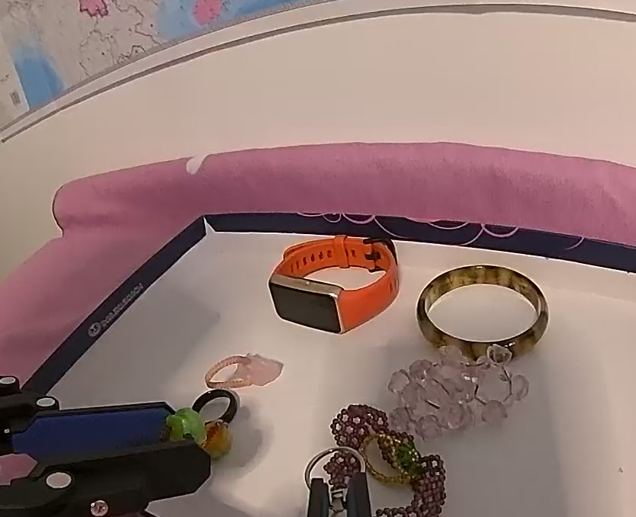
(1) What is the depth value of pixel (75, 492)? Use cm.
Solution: ~9.8 centimeters.
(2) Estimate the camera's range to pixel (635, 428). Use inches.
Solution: ~5.5 inches.
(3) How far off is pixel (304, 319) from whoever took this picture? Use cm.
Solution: ~23.2 centimeters.
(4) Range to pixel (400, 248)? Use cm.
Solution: ~25.3 centimeters.
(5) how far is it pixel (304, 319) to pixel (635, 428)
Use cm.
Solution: ~16.0 centimeters.
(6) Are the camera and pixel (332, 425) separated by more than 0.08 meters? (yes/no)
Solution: Yes.
